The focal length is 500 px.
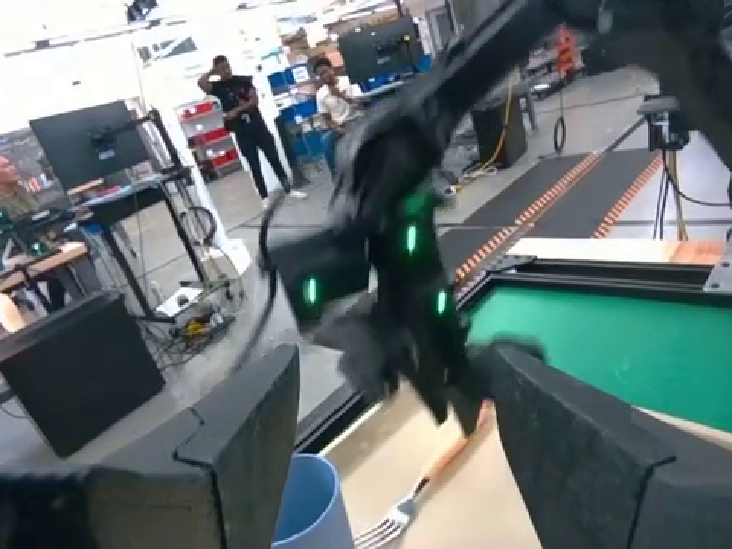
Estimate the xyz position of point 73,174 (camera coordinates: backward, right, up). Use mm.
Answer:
(-2842, -1723, 589)

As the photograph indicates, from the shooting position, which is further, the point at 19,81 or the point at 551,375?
the point at 19,81

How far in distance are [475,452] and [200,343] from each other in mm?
2797

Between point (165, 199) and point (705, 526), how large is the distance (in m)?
3.477

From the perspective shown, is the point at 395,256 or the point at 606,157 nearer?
the point at 395,256

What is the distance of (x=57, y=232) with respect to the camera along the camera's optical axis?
9.295ft

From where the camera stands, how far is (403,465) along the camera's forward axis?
19.87 inches

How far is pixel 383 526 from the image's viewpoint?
1.458 ft

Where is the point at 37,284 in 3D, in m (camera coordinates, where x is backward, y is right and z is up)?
(-2.705, -1.855, -0.056)

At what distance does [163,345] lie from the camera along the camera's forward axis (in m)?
3.093

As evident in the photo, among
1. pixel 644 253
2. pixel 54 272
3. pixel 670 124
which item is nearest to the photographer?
pixel 644 253

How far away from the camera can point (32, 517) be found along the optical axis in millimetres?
35

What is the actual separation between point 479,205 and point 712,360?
10.413ft

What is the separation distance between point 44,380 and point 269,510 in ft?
8.635

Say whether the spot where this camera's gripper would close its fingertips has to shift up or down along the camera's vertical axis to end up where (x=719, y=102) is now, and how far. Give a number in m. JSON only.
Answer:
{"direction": "up", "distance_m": 0.161}

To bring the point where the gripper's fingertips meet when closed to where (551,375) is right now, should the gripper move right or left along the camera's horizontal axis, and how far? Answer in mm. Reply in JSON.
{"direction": "right", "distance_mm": 27}

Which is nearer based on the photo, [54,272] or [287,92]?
[54,272]

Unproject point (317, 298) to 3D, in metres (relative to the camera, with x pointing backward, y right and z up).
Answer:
(-0.367, -0.036, -0.018)

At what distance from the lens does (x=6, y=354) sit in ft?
6.986

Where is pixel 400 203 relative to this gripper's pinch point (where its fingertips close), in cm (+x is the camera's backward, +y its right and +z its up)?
(-23.9, 1.7, 7.0)

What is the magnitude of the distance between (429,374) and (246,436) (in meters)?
0.327

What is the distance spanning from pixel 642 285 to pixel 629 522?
656 millimetres

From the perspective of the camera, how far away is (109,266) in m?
3.314

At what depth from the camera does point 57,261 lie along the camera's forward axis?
8.186ft

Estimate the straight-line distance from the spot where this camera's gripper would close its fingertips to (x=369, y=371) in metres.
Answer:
0.273

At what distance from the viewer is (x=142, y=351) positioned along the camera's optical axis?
251.5 centimetres

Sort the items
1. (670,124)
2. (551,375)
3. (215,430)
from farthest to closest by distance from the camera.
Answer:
(670,124) > (551,375) > (215,430)
